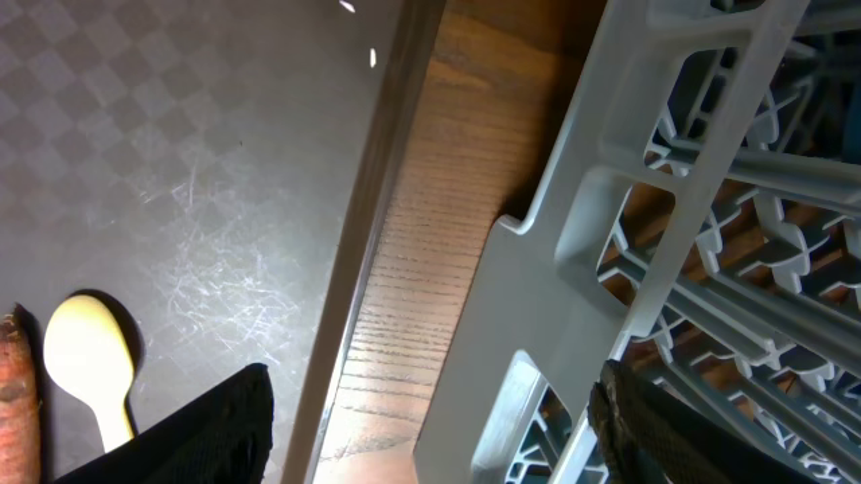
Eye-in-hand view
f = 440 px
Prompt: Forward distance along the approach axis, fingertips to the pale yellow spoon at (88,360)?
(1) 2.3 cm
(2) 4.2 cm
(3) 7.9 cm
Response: 3

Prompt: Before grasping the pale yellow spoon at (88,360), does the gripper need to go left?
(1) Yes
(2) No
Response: 1

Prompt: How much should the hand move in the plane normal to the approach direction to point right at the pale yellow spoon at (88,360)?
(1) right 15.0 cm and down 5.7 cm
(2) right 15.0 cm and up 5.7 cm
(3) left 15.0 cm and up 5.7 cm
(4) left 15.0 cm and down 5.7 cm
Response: 4

